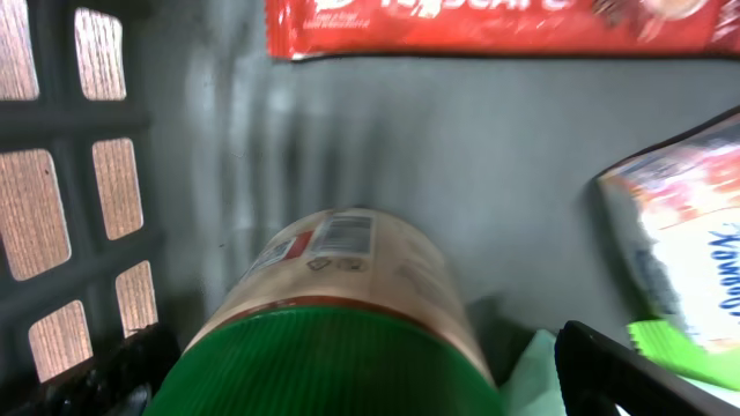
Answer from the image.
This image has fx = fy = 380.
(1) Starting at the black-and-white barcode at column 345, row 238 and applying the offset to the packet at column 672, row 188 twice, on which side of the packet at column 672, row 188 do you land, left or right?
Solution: right
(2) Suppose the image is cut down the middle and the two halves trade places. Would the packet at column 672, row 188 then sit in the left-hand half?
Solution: yes
